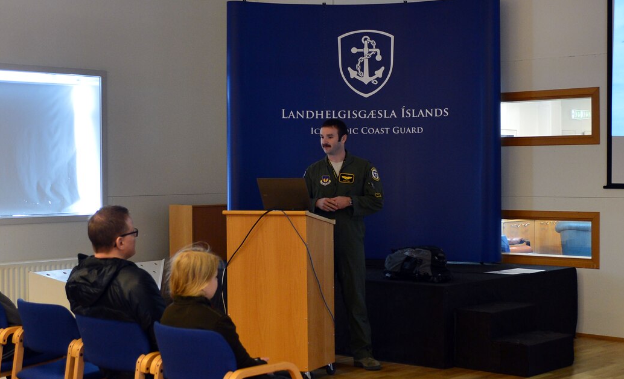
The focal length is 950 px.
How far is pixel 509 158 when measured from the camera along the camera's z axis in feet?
27.1

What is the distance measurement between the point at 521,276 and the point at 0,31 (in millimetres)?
4950

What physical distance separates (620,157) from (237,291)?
3.40 metres

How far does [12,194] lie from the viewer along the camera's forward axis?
28.3ft

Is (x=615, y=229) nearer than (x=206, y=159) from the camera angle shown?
Yes

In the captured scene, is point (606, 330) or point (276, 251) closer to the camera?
point (276, 251)

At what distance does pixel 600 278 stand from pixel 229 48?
382 centimetres

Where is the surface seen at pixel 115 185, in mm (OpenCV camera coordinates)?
(-1904, -33, 9289)

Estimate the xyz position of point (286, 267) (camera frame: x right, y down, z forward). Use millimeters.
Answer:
(-159, 485, 5920)

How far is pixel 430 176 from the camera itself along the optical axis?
8.29 metres

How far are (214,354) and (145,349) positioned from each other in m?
0.50

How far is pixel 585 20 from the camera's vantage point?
7.81 metres

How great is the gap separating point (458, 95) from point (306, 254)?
2.94 metres

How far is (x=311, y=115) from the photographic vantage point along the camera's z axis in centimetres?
868

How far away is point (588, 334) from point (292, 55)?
11.7 ft

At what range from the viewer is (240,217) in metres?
6.14

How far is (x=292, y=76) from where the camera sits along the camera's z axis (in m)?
8.72

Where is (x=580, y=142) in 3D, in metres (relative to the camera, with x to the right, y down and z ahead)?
(2.20, -0.38, 7.84)

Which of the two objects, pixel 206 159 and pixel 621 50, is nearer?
pixel 621 50

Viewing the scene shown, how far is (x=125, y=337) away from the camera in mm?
3984

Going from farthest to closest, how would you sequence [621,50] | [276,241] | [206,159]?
[206,159] > [621,50] > [276,241]

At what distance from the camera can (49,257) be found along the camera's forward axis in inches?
347

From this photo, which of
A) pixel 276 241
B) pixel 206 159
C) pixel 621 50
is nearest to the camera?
pixel 276 241
